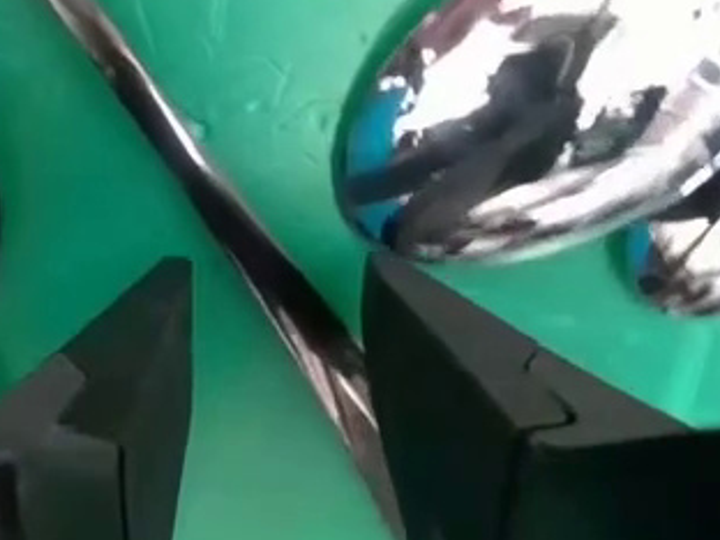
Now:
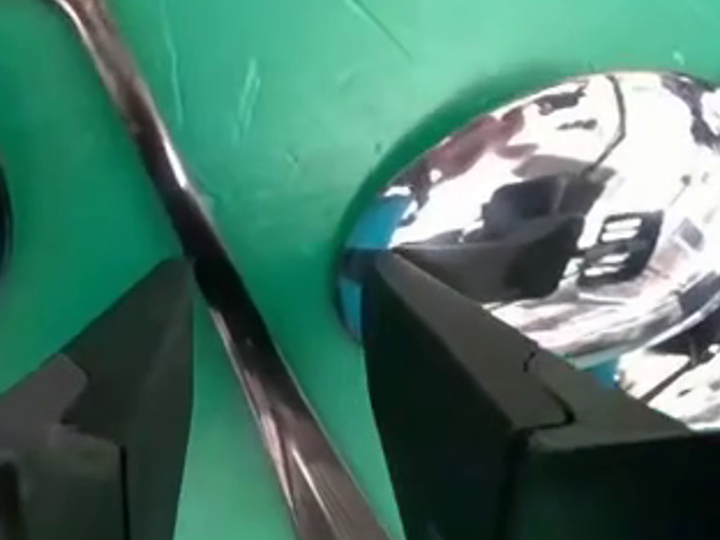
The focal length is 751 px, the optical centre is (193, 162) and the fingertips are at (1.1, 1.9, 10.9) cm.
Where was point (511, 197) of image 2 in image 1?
[515, 69]
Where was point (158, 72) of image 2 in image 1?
[119, 2]
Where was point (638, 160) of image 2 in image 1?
[641, 2]
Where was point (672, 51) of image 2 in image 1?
out of view
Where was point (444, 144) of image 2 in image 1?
[431, 21]
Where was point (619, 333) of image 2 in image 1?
[646, 186]
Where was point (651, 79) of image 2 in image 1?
out of view
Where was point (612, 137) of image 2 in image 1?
out of view
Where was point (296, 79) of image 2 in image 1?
out of view
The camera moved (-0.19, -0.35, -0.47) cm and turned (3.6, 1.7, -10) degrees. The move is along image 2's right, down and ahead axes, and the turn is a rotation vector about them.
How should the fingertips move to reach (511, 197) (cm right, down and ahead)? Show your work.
In image 1: (515, 69)
Lens distortion: small
With the camera's turn undone = (515, 69) rotated by (-3.6, -1.7, 10) degrees = (495, 172)
Disparity in y = 172 − 197 = -25 px
Pixels from centre = 172 − 162 = 10 px
Depth = (focal length × move down − pixels from centre × move ahead) ÷ disparity = (751 × (-0.35) − 10 × (-0.47)) ÷ (-25) = (-262.85 − (-4.7)) ÷ (-25) = -258.15 ÷ (-25) = 10.3 cm
Right of the camera = (x − centre x) × depth ÷ focal length = (511 − 193) × 10.3 ÷ 751 = 4.4 cm
Down from the camera = (y − centre y) × depth ÷ focal length = (197 − 162) × 10.3 ÷ 751 = 0.5 cm
Offset = (right, down, depth) − fingertips = (4.4, 0.5, 10.3) − (1.1, 1.9, 10.9) = (3.3, -1.4, -0.6) cm
Would closing now pinch that exact spot? maybe
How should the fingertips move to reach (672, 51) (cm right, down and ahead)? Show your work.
In image 1: out of view, so can't triangulate
Estimated depth ≈ 11.5 cm
Right of the camera = (x − centre x) × depth ÷ focal length = (672 − 193) × 11.5 ÷ 751 = 7.3 cm
Down from the camera = (y − centre y) × depth ÷ focal length = (51 − 162) × 11.5 ÷ 751 = -1.7 cm
Offset = (right, down, depth) − fingertips = (7.3, -1.7, 11.5) − (1.1, 1.9, 10.9) = (6.2, -3.6, 0.6) cm
Would closing now pinch that exact spot? no
